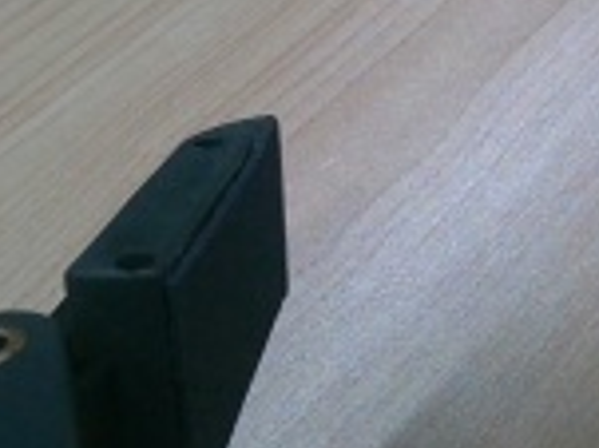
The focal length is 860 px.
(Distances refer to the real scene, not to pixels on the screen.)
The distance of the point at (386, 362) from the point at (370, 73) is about six centimetres.
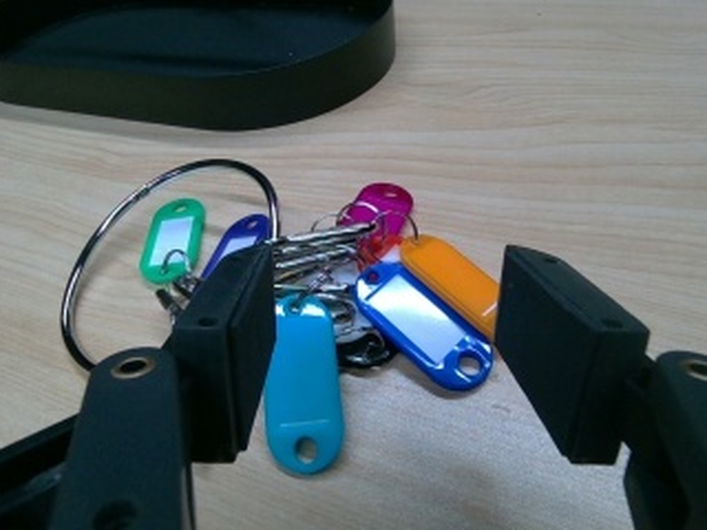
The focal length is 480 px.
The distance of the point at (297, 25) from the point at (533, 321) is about thirty centimetres.
